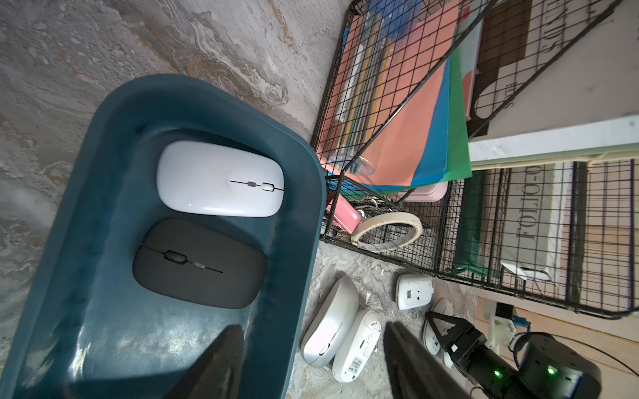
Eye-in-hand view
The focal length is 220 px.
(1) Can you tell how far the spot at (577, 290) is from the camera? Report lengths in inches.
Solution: 8.1 in
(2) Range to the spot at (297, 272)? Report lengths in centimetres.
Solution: 20.9 cm
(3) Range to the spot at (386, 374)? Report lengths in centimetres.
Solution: 39.2 cm
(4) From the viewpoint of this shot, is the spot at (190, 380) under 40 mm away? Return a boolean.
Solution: False
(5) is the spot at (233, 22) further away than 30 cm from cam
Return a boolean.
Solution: False
